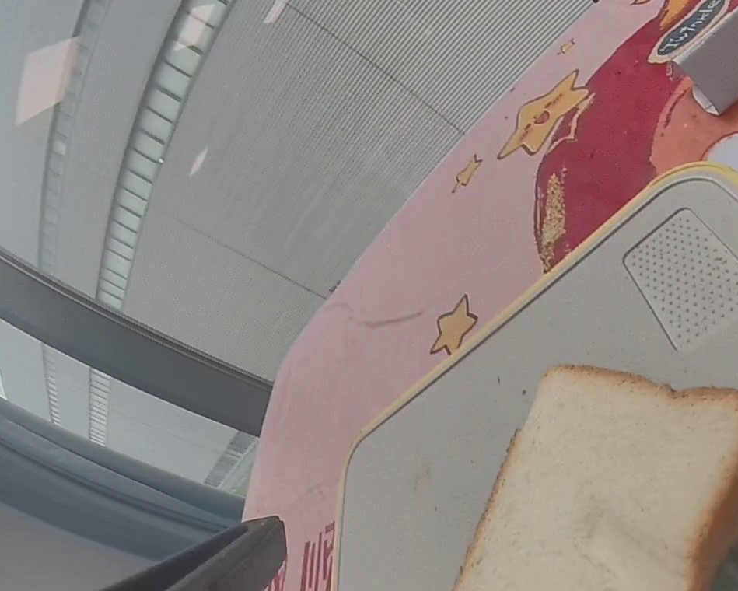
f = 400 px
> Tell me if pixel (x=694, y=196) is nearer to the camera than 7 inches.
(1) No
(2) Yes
(2)
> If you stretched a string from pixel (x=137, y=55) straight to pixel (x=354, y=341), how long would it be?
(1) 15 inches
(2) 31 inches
(2)
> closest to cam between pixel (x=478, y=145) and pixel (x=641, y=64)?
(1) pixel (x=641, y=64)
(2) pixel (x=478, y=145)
(1)
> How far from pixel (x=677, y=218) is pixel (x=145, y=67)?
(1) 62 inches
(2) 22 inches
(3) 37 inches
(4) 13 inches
(3)
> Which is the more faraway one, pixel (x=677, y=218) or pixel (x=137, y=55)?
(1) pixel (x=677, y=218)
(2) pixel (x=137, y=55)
(2)
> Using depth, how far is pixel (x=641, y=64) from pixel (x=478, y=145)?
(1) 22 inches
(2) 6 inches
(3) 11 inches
(2)
